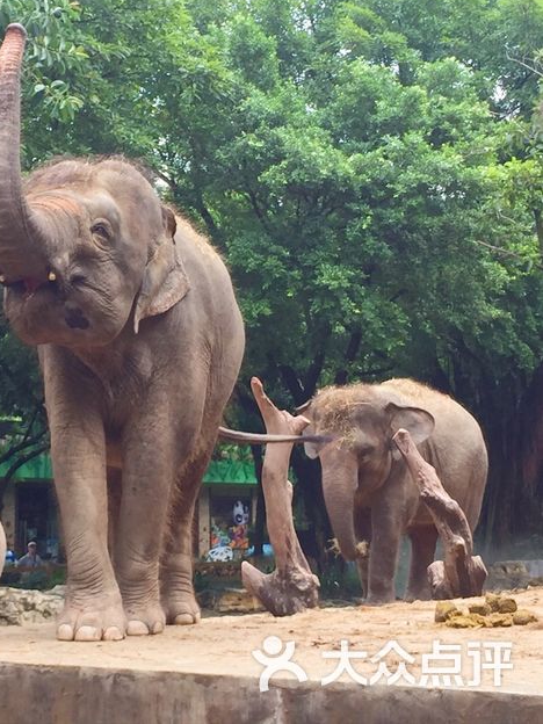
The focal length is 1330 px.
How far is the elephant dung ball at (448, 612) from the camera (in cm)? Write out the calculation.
Endpoints: (434, 612), (459, 612)
Physical span ~ 10.3 cm
Apparent span = 459 - 434 = 25 px
Depth = focal length * physical span / apparent span = 1330 * 10.3 / 25 = 548.0 cm
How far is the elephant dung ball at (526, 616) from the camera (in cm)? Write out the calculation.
Endpoints: (512, 620), (537, 617)
Physical span ~ 10.0 cm
Apparent span = sqrt((537 - 512)**2 + (620 - 617)**2) = 25 px
Depth = focal length * physical span / apparent span = 1330 * 10.0 / 25 = 532.0 cm
